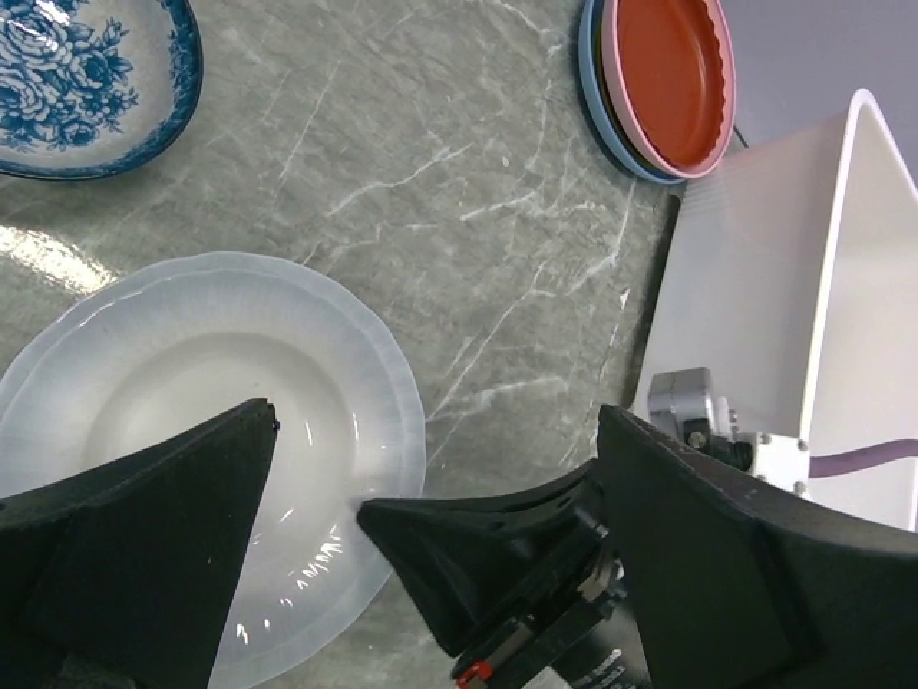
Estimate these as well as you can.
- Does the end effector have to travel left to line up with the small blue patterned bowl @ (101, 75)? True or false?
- True
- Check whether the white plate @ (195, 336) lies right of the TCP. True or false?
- False
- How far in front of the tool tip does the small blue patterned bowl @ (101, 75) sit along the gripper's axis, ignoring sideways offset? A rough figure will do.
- I'd say 18 cm.
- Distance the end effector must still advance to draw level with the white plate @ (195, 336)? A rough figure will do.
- 9 cm or so.
